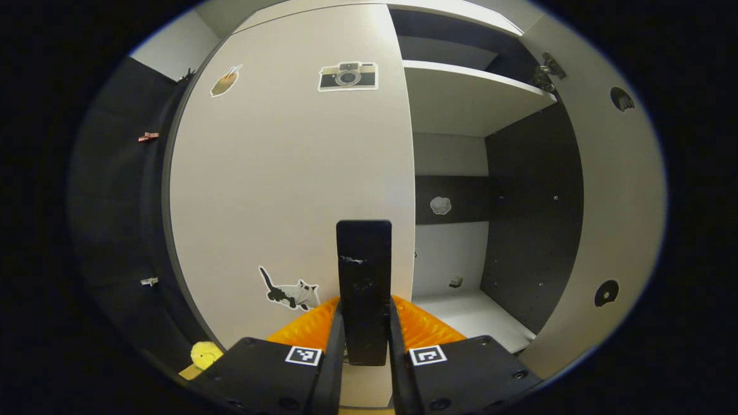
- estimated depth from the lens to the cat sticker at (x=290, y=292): 14.5 centimeters
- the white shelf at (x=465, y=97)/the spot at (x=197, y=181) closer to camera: the spot at (x=197, y=181)
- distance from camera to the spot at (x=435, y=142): 43.6 centimeters
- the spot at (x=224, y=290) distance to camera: 14.7 centimeters
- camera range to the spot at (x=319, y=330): 8.5 centimeters
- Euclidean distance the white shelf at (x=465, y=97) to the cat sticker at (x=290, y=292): 34.8 centimeters
